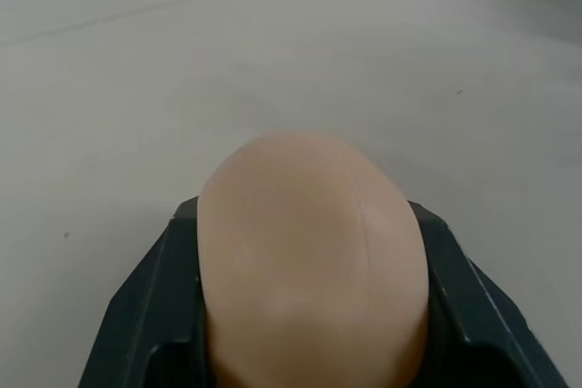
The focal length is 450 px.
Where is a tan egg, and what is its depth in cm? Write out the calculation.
Location: (313, 256)
Endpoints: (204, 292), (426, 268)
Span in pixels = √((426 - 204)² + (292 - 268)²) = 223 px
Real span ≈ 3.2 cm
Distance = focal length × real span / span in pixels = 450 × 3.2 / 223 = 6.5 cm
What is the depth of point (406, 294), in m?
0.062
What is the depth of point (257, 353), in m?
0.060
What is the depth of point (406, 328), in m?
0.060
